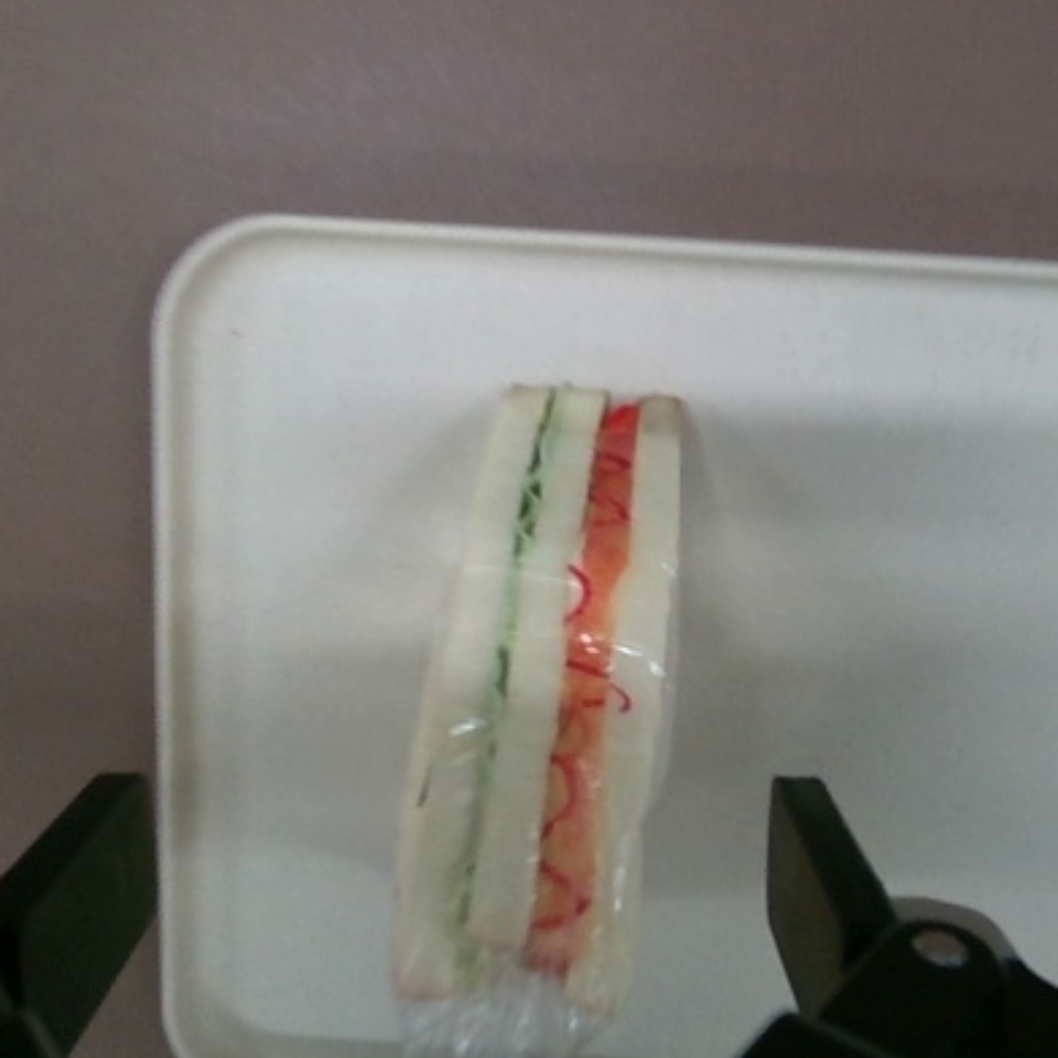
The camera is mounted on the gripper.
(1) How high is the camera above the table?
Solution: 28.1cm.
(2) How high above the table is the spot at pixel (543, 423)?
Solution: 2.0cm.
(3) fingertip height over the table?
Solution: 13.0cm.
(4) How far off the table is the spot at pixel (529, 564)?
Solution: 6.5cm.
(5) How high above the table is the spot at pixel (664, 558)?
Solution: 5.9cm.
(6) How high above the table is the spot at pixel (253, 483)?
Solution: 0.0cm.
